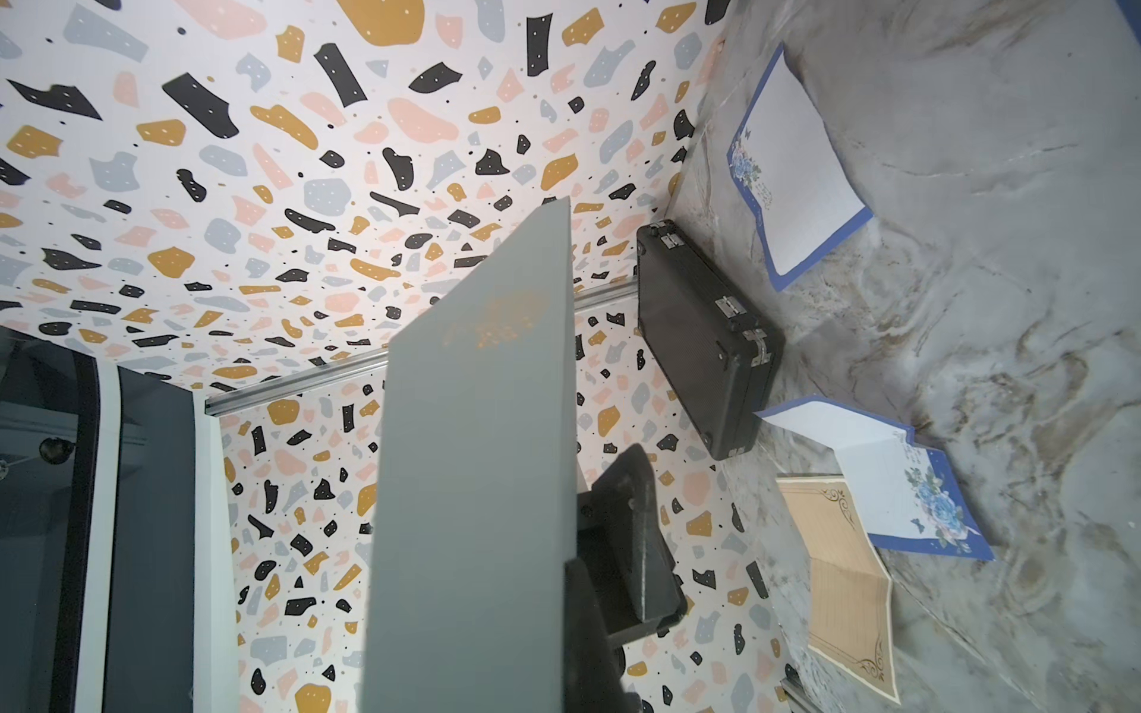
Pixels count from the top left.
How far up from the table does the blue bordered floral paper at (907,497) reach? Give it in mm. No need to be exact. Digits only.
55
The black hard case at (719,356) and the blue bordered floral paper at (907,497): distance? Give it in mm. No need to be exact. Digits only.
199
